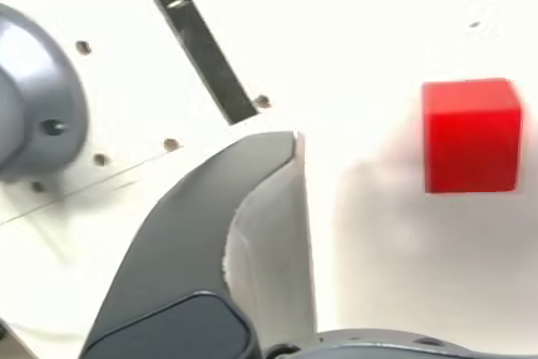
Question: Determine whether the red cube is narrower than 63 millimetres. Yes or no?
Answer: yes

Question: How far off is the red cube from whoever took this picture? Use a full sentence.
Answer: In camera coordinates, the red cube has a depth of 201 millimetres.

